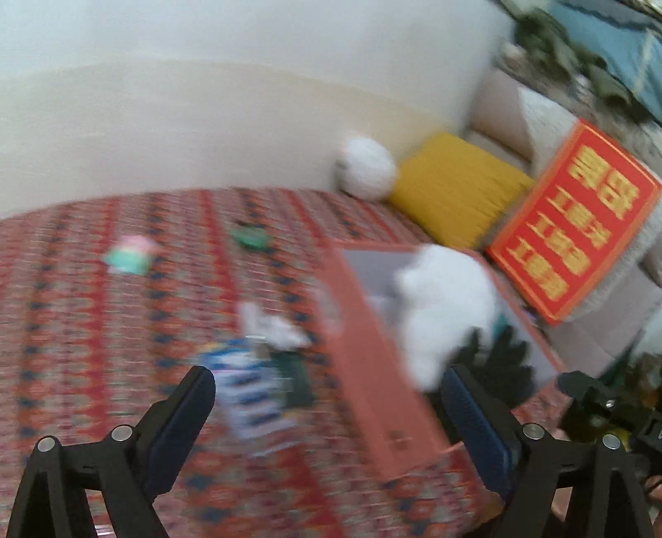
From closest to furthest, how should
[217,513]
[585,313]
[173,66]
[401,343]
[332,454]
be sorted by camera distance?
1. [217,513]
2. [332,454]
3. [401,343]
4. [173,66]
5. [585,313]

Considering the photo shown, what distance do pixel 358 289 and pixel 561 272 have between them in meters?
0.647

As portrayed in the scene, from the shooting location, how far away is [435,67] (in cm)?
75.2

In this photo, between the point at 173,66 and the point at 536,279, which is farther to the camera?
the point at 536,279

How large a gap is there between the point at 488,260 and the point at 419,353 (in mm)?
632

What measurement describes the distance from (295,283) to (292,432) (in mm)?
258

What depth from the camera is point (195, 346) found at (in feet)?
1.228

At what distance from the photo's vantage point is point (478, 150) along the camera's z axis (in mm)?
840

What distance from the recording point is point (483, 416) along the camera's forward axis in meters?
0.069

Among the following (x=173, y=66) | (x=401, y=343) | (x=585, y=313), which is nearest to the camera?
(x=401, y=343)

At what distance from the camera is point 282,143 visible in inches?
29.12

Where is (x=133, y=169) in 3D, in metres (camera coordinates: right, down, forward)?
(-0.474, -0.256, 0.586)

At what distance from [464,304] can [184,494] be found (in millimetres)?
396

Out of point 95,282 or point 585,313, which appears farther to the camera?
point 585,313

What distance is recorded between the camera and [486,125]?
2.820ft

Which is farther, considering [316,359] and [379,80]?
[379,80]

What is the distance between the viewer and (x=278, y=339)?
40.6 centimetres

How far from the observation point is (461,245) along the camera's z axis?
0.782 metres

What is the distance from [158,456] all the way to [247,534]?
0.284 m

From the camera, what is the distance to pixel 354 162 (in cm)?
79.8

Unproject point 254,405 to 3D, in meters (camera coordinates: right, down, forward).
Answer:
(-0.095, 0.155, 0.343)

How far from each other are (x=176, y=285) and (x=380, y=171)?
61.3 cm

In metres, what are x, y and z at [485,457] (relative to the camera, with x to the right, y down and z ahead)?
(0.040, 0.047, 0.063)
